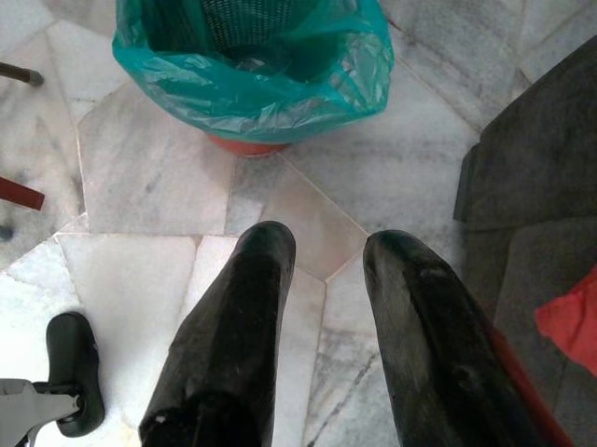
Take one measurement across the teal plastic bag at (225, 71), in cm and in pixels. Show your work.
Real size ≈ 27.6 cm
Endpoints: (127, 71), (390, 71)
Size in the image = 390 - 127 = 263 px
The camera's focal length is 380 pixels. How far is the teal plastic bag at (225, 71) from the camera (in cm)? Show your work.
Distance from the camera = focal length · real size / size in the image = 380 · 27.6 / 263 = 39.9 cm
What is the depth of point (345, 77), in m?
0.406
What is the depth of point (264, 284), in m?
0.068
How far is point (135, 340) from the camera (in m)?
0.627
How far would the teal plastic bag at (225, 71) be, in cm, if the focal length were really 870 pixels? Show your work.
Distance from the camera = focal length · real size / size in the image = 870 · 27.6 / 263 = 91.3 cm
